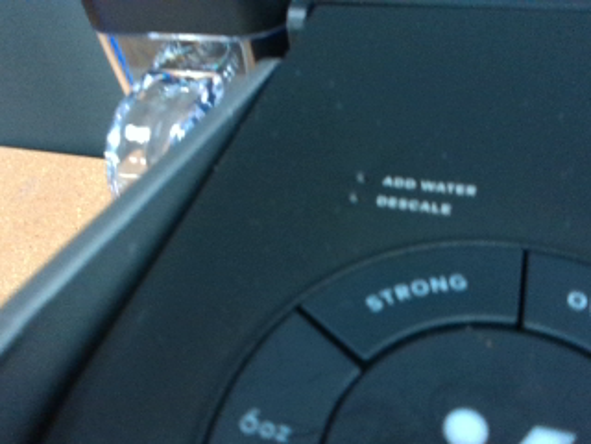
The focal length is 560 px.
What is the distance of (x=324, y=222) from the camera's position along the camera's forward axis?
0.091 meters

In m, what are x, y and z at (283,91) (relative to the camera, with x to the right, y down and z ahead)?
(-0.004, -0.027, 0.118)

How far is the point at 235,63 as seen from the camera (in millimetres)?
173

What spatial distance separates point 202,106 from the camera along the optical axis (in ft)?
0.565

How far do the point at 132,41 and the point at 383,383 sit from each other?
0.148m

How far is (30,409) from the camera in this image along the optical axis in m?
0.077

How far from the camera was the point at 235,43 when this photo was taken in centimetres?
16.8

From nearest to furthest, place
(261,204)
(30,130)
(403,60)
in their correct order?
(261,204) < (403,60) < (30,130)

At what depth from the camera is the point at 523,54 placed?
0.115 meters

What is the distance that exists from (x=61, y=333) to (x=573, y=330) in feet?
0.229

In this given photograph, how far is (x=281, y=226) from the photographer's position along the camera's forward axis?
92mm

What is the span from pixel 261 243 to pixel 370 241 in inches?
0.68

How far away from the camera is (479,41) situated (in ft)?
0.395

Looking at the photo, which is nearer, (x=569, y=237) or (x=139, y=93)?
(x=569, y=237)

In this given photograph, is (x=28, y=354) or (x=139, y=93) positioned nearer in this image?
(x=28, y=354)

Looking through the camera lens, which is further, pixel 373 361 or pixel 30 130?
pixel 30 130

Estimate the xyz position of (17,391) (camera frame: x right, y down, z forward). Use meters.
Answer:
(-0.039, 0.023, 0.076)

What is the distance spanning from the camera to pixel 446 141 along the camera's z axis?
0.331 ft

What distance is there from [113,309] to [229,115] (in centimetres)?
4.6

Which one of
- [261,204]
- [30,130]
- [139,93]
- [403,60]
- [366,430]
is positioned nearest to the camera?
[366,430]

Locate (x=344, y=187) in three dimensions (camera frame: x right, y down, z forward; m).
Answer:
(0.007, -0.006, 0.096)

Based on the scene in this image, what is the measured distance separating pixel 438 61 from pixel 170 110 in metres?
0.089
